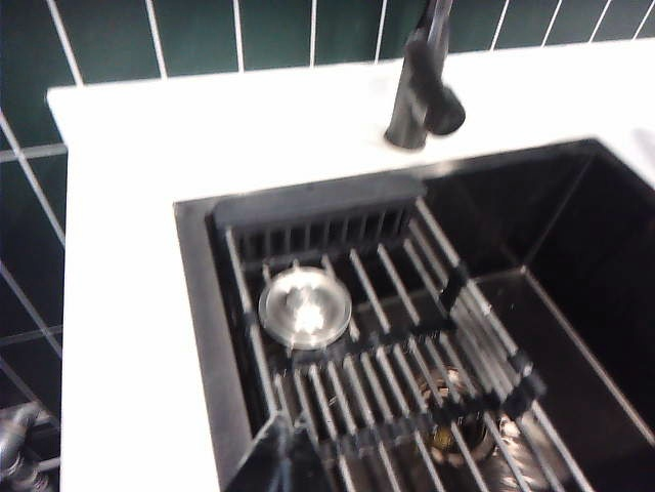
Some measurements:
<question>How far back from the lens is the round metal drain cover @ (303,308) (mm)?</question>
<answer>The depth is 429 mm.</answer>
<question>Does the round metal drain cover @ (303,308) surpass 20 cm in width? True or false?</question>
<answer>false</answer>
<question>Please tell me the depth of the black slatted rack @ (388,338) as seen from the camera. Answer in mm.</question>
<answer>Around 431 mm.</answer>
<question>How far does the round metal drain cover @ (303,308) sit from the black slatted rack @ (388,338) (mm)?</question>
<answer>I get 84 mm.</answer>
